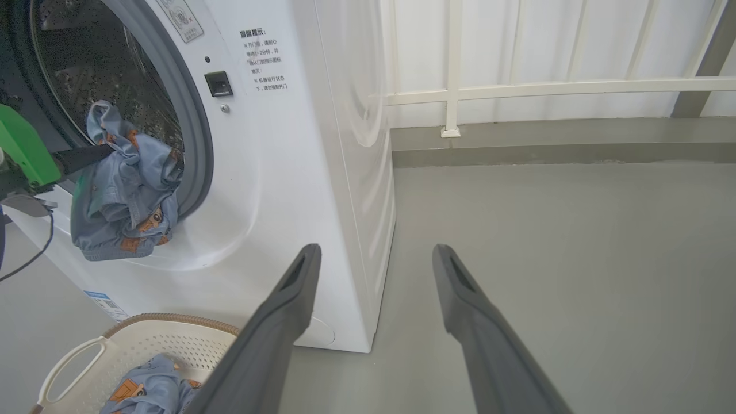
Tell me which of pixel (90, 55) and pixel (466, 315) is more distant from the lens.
pixel (90, 55)
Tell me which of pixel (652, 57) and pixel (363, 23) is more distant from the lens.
pixel (652, 57)
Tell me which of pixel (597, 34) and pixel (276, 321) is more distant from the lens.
pixel (597, 34)
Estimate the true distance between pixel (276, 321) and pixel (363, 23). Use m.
around 0.434 m
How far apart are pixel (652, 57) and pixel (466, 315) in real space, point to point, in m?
around 1.268 m
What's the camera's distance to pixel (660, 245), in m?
around 0.591 m
